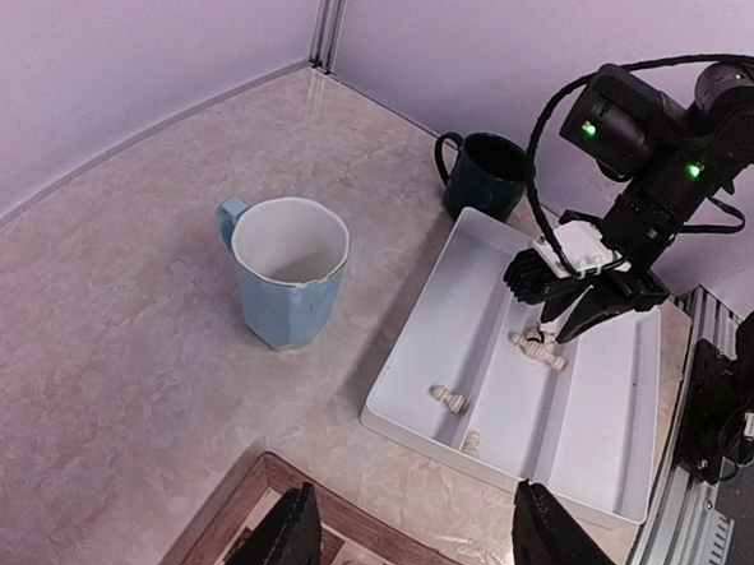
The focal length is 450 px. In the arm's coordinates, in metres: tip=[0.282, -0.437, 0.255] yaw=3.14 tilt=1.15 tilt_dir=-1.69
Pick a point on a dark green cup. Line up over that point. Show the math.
Dark green cup: at (486, 180)
Where the gripper would land: (329, 561)
Offset right in the picture ≈ 0.127 m
Offset up in the picture ≈ 0.355 m
Picture right, in the arm's axes = (cos(yaw), sin(yaw)) = (cos(3.14), sin(3.14)) = (-1.000, 0.002)
Picture up, in the arm's axes = (-sin(yaw), cos(yaw)) = (-0.002, -1.000)
Move = offset right × picture right + offset up × picture up = 0.127 × (-1.000, 0.002) + 0.355 × (-0.002, -1.000) = (-0.128, -0.355) m
New position = tip + move = (0.282, -0.437) + (-0.128, -0.355) = (0.154, -0.792) m
Distance to move = √((-0.128)² + (-0.355)²) = 0.377 m
Lined up already (within 0.02 m)? 0.377 ≥ 0.02, so no
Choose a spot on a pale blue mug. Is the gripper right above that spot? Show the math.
Pale blue mug: at (287, 244)
Where the gripper would land: (329, 561)
Offset right in the picture ≈ -0.055 m
Offset up in the picture ≈ 0.224 m
Picture right, in the arm's axes = (cos(yaw), sin(yaw)) = (cos(3.14), sin(3.14)) = (-1.000, 0.002)
Picture up, in the arm's axes = (-sin(yaw), cos(yaw)) = (-0.002, -1.000)
Move = offset right × picture right + offset up × picture up = -0.055 × (-1.000, 0.002) + 0.224 × (-0.002, -1.000) = (0.055, -0.224) m
New position = tip + move = (0.282, -0.437) + (0.055, -0.224) = (0.337, -0.661) m
Distance to move = √(0.055² + (-0.224)²) = 0.231 m
Lined up (within 0.02 m)? 0.231 ≥ 0.02, so no
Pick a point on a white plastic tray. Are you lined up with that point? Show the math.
White plastic tray: at (570, 430)
Where the gripper would land: (329, 561)
Offset right in the picture ≈ 0.220 m
Offset up in the picture ≈ 0.118 m
Picture right, in the arm's axes = (cos(yaw), sin(yaw)) = (cos(3.14), sin(3.14)) = (-1.000, 0.002)
Picture up, in the arm's axes = (-sin(yaw), cos(yaw)) = (-0.002, -1.000)
Move = offset right × picture right + offset up × picture up = 0.220 × (-1.000, 0.002) + 0.118 × (-0.002, -1.000) = (-0.220, -0.118) m
New position = tip + move = (0.282, -0.437) + (-0.220, -0.118) = (0.062, -0.555) m
Distance to move = √((-0.220)² + (-0.118)²) = 0.250 m
Lined up (within 0.02 m)? 0.250 ≥ 0.02, so no
